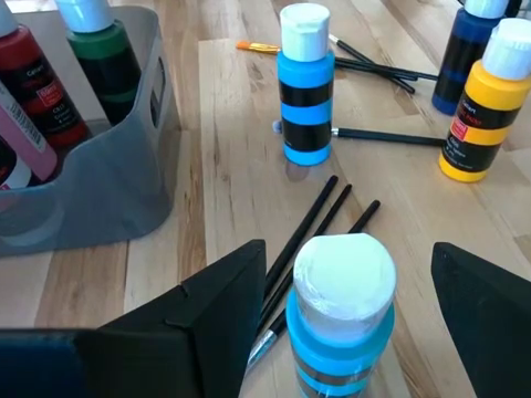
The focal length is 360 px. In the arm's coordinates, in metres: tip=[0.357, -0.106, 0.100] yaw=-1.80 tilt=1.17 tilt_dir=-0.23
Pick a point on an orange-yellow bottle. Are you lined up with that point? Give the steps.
Orange-yellow bottle: pixel (500, 79)
Where the gripper would land if it went straight down: (352, 264)
Error right in the image ≈ 0.086 m
Error up in the image ≈ 0.116 m
Image right, in the arm's axes = (cos(yaw), sin(yaw)) = (cos(-1.80), sin(-1.80)) = (-0.227, -0.974)
Image up, in the arm's axes = (-sin(yaw), cos(yaw)) = (0.974, -0.227)
Move = error right × image right + error up × image up = 0.086 × (-0.227, -0.974) + 0.116 × (0.974, -0.227) = (0.093, -0.110) m
Goal = tip + move = (0.357, -0.106) + (0.093, -0.110) = (0.450, -0.216) m
Distance to move = √(0.093² + (-0.110)²) = 0.144 m
Lined up (within 0.02 m)? 0.144 ≥ 0.02, so no
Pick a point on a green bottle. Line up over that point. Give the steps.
Green bottle: pixel (97, 37)
Where the gripper would land if it went straight down: (352, 264)
Error right in the image ≈ -0.143 m
Error up in the image ≈ 0.154 m
Image right, in the arm's axes = (cos(yaw), sin(yaw)) = (cos(-1.80), sin(-1.80)) = (-0.227, -0.974)
Image up, in the arm's axes = (-sin(yaw), cos(yaw)) = (0.974, -0.227)
Move = error right × image right + error up × image up = -0.143 × (-0.227, -0.974) + 0.154 × (0.974, -0.227) = (0.182, 0.104) m
Goal = tip + move = (0.357, -0.106) + (0.182, 0.104) = (0.539, -0.002) m
Distance to move = √(0.182² + 0.104²) = 0.210 m
Already lined up (within 0.02 m)? 0.210 ≥ 0.02, so no
